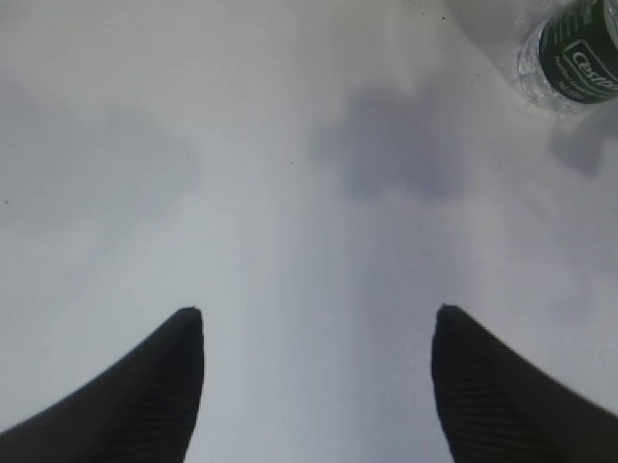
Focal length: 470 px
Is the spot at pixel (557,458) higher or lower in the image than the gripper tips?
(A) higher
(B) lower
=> B
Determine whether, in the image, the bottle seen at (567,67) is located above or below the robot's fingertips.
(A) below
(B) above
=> B
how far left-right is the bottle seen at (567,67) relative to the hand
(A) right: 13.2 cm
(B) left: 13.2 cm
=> A
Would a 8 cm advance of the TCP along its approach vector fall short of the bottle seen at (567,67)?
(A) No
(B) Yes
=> B
